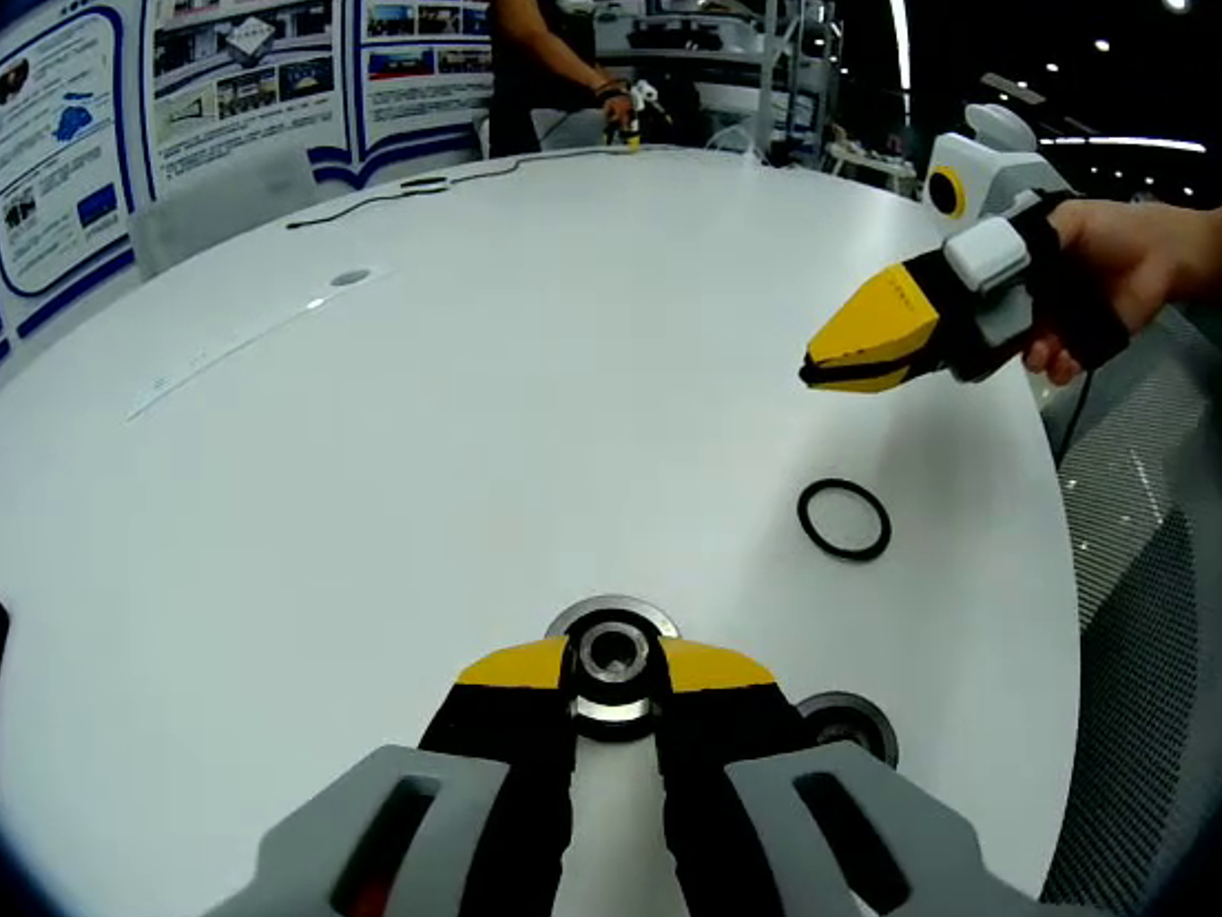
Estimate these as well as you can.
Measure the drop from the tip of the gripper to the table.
2.9 centimetres

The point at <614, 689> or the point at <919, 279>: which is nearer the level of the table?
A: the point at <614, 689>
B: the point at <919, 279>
A: the point at <614, 689>

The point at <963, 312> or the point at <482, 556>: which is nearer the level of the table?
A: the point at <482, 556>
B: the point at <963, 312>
A: the point at <482, 556>

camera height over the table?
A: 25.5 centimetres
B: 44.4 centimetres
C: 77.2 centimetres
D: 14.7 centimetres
D: 14.7 centimetres

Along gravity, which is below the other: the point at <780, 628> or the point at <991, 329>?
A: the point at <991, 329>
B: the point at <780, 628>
B: the point at <780, 628>

